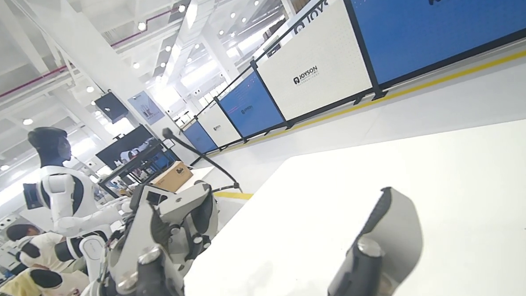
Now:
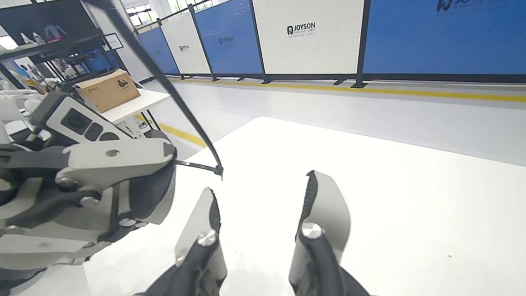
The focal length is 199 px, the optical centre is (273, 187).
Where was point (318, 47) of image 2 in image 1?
[325, 82]
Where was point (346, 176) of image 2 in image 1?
[382, 182]
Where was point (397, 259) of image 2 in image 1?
[465, 248]
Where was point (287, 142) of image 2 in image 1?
[318, 171]
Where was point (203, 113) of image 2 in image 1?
[243, 171]
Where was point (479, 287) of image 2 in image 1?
out of view
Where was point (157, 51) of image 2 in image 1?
[199, 137]
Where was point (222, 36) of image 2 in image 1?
[243, 108]
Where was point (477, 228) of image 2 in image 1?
out of view
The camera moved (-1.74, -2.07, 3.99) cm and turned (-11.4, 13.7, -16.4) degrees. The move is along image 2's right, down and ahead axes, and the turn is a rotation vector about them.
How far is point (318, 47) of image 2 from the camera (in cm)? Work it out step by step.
In image 1: (325, 82)
Lens distortion: small
Corrected for the turn = (325, 82) rotated by (11.4, -13.7, 16.4) degrees = (315, 47)
Parallax in x = 315 - 318 = -3 px, too small to triangulate
Depth by eye ≈ 227.1 cm
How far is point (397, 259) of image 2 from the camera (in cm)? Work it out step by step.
In image 1: (465, 248)
Lens distortion: small
Corrected for the turn = (465, 248) rotated by (11.4, -13.7, 16.4) degrees = (369, 236)
Parallax in x = 369 - 397 = -28 px
Pixels from centre = 369 - 273 = 96 px
Depth = (focal length * move right - pixels from centre * move ahead) / parallax = (199 * (-1.74) - 96 * 3.99) / (-28) = (-346.26 - 383.04) / (-28) = -729.3 / (-28) = 26.0 cm
